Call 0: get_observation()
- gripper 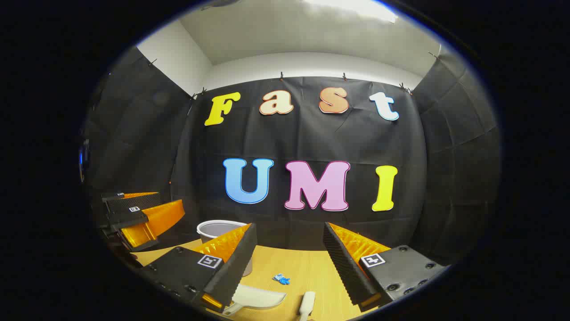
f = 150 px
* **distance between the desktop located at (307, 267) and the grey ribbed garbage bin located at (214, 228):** 46 cm.
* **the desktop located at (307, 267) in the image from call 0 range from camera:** 48 cm.
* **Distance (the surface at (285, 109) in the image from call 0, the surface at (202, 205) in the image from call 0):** 91 cm.
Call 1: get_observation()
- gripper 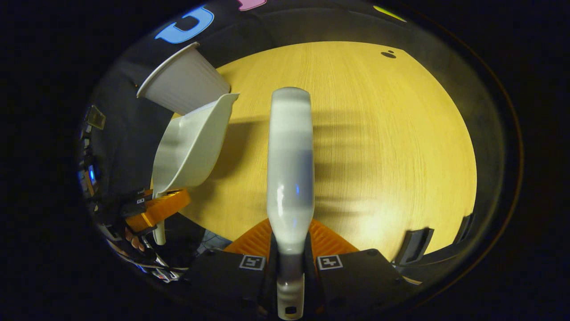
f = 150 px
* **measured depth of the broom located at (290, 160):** 10 cm.
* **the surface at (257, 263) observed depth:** 6 cm.
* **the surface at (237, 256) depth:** 7 cm.
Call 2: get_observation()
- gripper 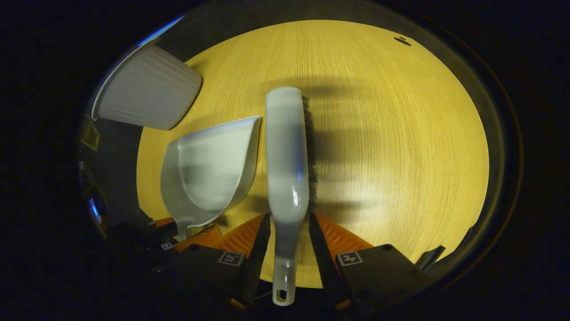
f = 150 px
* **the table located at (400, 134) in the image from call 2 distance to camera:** 13 cm.
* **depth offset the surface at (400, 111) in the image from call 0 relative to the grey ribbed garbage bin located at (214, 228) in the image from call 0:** 20 cm.
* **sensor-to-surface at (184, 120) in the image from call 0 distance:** 95 cm.
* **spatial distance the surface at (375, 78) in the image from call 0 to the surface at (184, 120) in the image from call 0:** 171 cm.
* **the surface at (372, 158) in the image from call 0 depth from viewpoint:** 69 cm.
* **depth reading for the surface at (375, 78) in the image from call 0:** 83 cm.
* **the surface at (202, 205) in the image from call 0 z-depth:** 83 cm.
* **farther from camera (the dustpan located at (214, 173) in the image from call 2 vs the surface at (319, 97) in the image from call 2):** The dustpan located at (214, 173) in the image from call 2.
